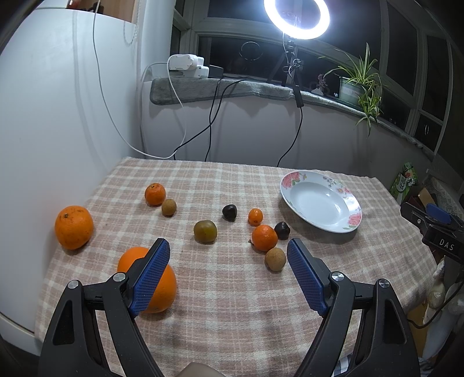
Input: Sweeping your gaze from the left side of the picture, which of the large round orange located at (x=78, y=221) or the potted plant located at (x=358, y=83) would you notice later?
Output: The potted plant.
Input: Is the claim 'the large round orange located at (x=78, y=221) is nearer the camera than the potted plant' false?
Output: No.
Input: Reading the picture like a line of English text, which of the potted plant or the large round orange located at (x=78, y=221) would you reach first?
Output: The large round orange.
Input: In a camera frame with z pointing forward, is the z-offset from the potted plant to the large round orange located at (x=78, y=221) negative or positive?
Output: Negative.
